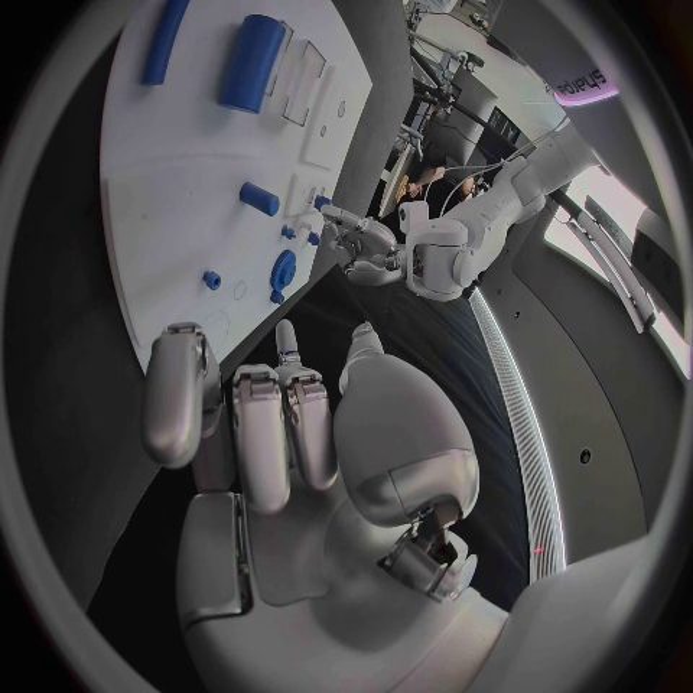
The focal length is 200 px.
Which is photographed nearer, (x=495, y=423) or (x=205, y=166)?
(x=205, y=166)

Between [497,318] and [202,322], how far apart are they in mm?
2890

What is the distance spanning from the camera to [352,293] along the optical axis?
4.240ft

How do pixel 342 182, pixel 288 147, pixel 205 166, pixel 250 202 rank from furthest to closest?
pixel 342 182, pixel 288 147, pixel 250 202, pixel 205 166

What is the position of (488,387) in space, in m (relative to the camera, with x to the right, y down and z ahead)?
(1.243, 0.281, 1.354)

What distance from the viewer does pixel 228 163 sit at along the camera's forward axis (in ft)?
0.375

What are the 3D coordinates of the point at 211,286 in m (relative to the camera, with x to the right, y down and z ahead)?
(-0.113, -0.042, 0.146)

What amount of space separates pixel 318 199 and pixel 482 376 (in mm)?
1742

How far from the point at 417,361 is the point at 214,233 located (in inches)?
47.05

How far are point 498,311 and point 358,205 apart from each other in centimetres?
250.6

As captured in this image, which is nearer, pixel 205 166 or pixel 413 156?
pixel 205 166

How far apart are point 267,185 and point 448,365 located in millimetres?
1420

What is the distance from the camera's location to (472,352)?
1589 millimetres

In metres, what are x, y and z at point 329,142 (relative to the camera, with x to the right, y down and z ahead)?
(-0.017, -0.245, 0.233)

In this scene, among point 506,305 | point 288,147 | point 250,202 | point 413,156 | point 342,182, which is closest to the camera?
point 250,202

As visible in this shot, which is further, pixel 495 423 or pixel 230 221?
pixel 495 423

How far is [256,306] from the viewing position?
0.291 meters

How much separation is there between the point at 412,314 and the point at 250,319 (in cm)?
142.8

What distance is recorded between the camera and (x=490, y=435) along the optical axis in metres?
1.020

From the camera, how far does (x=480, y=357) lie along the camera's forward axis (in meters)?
1.611

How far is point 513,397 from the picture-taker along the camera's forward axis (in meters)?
1.277

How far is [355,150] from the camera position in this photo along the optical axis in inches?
13.76

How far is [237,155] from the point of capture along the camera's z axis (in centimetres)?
12.5
